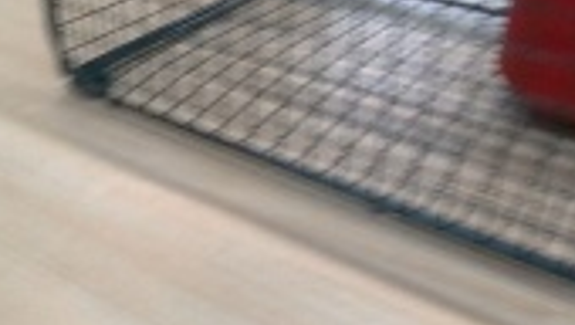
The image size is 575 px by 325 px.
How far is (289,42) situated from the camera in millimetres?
395

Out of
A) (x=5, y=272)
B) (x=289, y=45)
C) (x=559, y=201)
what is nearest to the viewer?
(x=5, y=272)

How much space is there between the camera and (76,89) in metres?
0.34

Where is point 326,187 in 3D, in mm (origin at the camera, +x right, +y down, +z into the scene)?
(14, 9, 279)

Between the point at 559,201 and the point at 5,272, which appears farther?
the point at 559,201

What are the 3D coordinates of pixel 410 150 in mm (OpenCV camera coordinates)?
(49, -5, 304)

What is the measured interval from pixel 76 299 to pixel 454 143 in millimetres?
166

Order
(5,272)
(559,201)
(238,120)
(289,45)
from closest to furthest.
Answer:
1. (5,272)
2. (559,201)
3. (238,120)
4. (289,45)

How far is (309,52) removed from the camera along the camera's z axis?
384 millimetres

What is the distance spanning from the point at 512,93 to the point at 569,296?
13.5 cm

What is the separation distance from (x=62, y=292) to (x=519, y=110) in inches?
8.37

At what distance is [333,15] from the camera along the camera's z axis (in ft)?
1.41

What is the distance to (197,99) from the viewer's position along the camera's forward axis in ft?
1.10

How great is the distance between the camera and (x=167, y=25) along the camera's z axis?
0.40m

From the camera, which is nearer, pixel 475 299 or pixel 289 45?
pixel 475 299

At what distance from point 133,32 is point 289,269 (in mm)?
207

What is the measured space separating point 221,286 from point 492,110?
163mm

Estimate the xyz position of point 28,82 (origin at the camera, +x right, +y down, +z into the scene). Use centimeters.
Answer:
(-12.6, -3.9, 34.6)

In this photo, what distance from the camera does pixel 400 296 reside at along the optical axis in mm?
232

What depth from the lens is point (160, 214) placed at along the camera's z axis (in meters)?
0.26

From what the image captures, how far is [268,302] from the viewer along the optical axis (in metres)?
0.23

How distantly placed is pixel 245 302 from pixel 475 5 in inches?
10.86

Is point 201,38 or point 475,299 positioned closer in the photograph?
point 475,299
